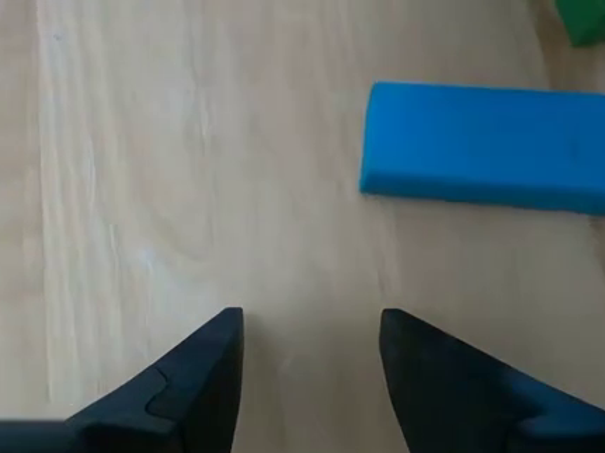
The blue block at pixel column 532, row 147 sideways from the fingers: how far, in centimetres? 4.9 cm right
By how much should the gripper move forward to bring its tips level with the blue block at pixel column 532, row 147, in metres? About 0.008 m
